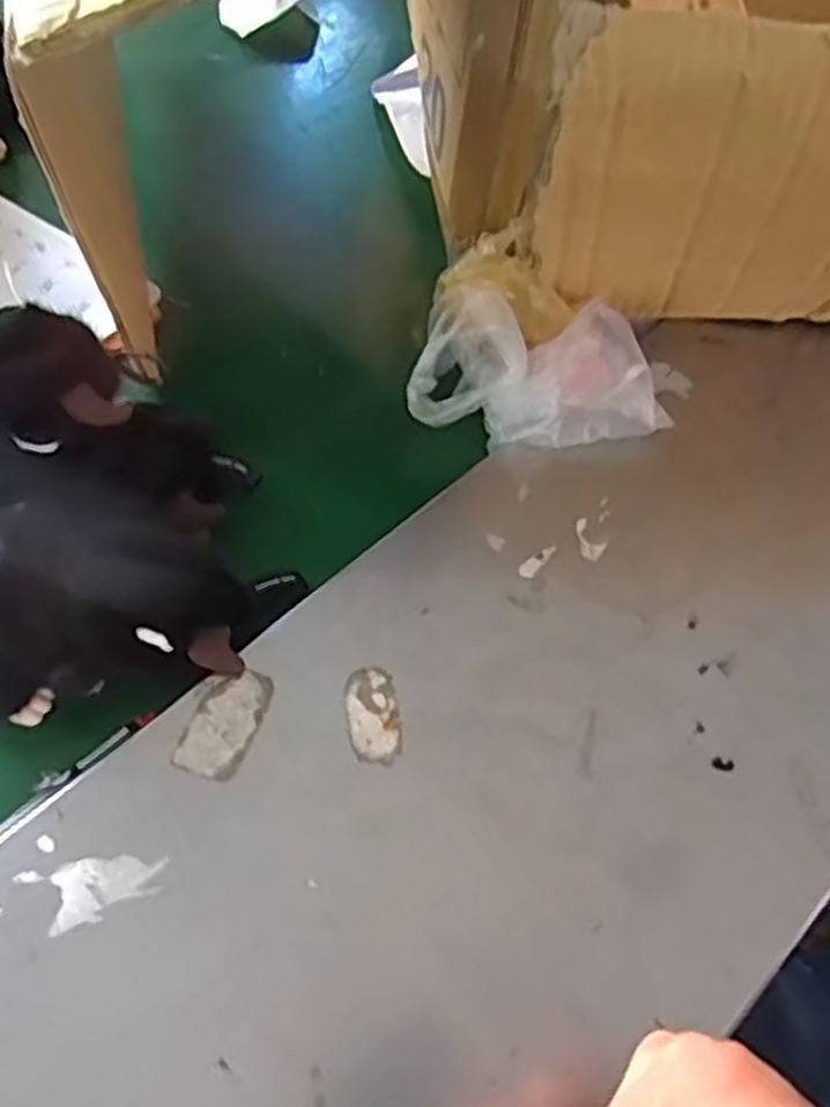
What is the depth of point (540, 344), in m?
0.42
